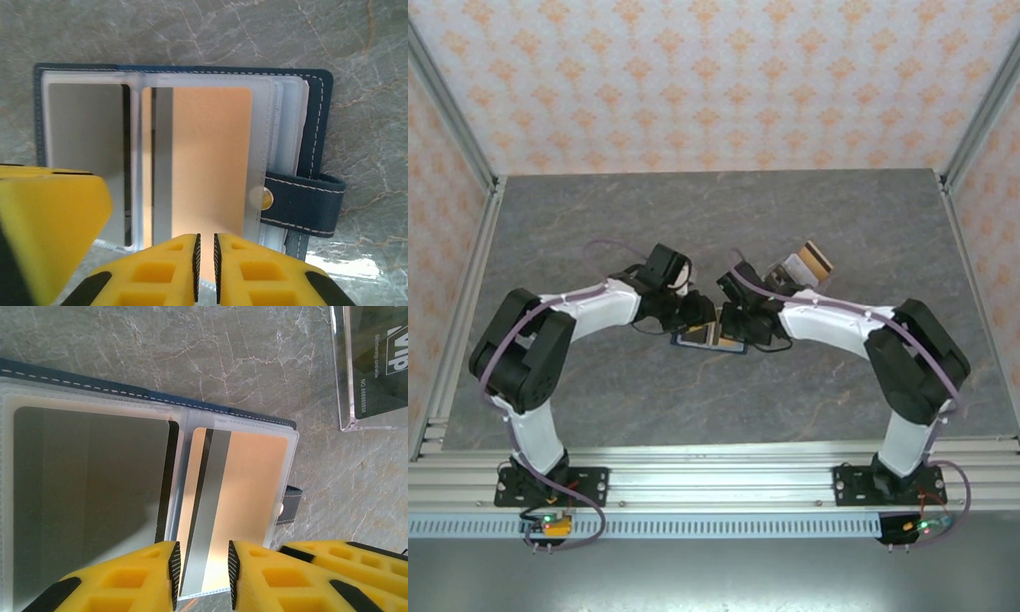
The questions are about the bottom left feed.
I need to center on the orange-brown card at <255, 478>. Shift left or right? right
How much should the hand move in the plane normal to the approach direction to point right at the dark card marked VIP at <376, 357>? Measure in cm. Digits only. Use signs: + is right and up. 11.4, 6.1
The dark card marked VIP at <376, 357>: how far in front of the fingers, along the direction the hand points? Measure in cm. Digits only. 11.2
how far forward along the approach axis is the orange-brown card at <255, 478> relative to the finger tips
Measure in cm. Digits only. 3.9
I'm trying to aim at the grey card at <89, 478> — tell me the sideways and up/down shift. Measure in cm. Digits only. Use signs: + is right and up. -3.8, 3.0
